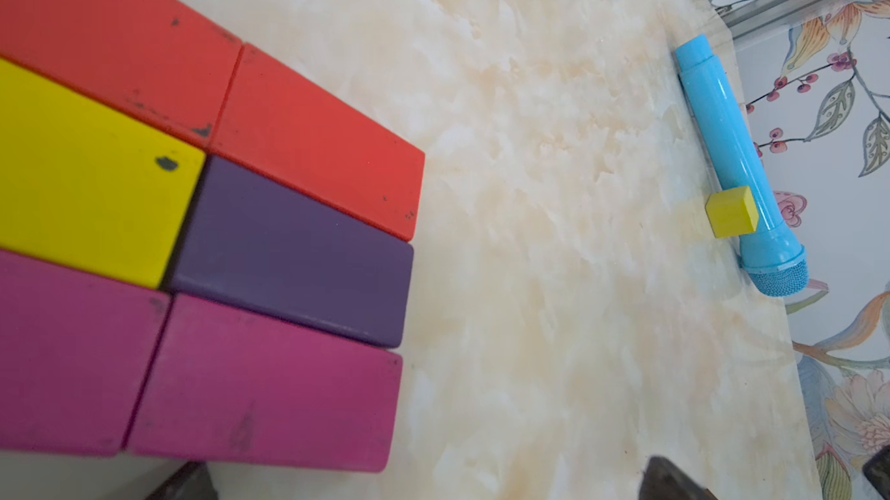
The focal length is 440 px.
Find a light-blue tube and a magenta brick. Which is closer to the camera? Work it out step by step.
Light-blue tube: at (772, 253), depth ≈ 38.8 cm
Magenta brick: at (260, 391), depth ≈ 9.5 cm
Compare the depths: 9.5 < 38.8
Closer: magenta brick
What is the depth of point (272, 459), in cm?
9.4
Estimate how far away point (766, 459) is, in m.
0.369
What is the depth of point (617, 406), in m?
0.222
